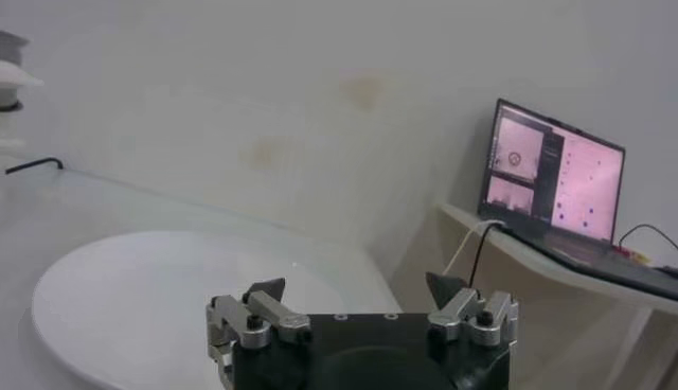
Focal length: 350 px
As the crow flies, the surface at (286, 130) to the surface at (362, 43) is 22.8 cm.
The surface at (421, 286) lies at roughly 84.3 cm from the camera.
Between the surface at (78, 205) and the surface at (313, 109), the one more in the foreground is the surface at (78, 205).
